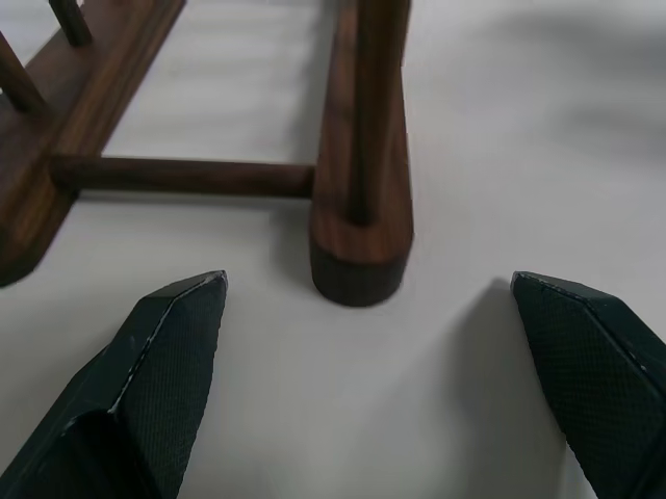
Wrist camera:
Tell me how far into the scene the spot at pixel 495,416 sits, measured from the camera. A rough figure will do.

About 3 inches.

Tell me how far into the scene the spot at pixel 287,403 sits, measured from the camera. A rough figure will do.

About 3 inches.

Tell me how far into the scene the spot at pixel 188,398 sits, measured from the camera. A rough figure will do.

About 3 inches.

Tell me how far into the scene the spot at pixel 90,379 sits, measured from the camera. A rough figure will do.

About 2 inches.

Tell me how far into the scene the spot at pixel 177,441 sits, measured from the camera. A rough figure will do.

About 3 inches.

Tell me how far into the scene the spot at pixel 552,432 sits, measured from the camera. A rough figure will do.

About 3 inches.

